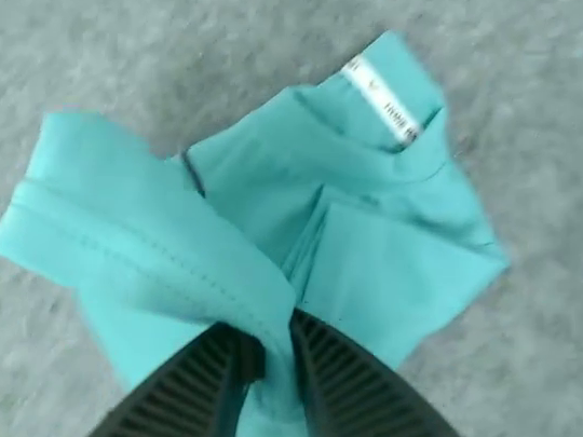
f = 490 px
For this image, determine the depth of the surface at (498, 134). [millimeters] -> roughly 245 mm
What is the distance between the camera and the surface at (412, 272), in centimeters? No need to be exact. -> roughly 22 cm
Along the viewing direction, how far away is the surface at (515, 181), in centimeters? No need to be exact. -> roughly 24 cm
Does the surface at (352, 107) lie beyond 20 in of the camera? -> no
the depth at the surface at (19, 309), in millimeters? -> roughly 245 mm
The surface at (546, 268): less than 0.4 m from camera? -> yes
